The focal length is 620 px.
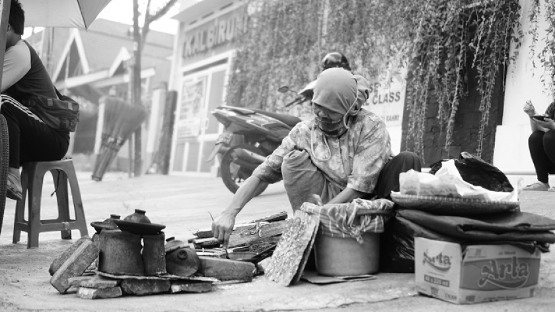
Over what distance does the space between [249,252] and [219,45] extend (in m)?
11.0

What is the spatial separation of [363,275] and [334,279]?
170mm

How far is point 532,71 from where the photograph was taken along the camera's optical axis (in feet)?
19.9

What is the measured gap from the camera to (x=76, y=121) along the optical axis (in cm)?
463

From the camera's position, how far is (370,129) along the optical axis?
3252 millimetres

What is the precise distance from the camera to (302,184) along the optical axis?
130 inches

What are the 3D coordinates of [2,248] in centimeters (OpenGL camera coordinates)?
(-195, -65, -439)

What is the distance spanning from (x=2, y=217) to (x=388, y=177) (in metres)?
2.25

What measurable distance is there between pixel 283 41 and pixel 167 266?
7.38 metres

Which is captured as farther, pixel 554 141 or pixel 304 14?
pixel 304 14

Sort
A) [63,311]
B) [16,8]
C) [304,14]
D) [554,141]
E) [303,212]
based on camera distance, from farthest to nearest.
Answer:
[304,14]
[554,141]
[16,8]
[303,212]
[63,311]

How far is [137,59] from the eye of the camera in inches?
645

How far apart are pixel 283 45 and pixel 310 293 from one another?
25.3ft

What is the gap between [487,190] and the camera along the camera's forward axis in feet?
8.68

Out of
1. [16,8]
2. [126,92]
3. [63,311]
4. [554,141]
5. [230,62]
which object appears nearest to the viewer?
[63,311]

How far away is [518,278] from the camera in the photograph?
2.51 m

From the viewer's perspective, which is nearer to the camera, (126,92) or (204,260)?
(204,260)

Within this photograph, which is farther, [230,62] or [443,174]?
[230,62]

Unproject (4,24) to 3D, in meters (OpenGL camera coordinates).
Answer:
(-1.54, 0.74, -3.49)

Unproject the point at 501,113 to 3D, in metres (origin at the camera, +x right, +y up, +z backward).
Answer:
(2.36, 0.45, -6.50)

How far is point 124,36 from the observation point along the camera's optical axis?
94.8 ft

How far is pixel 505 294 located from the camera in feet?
8.21

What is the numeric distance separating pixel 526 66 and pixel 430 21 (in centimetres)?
117
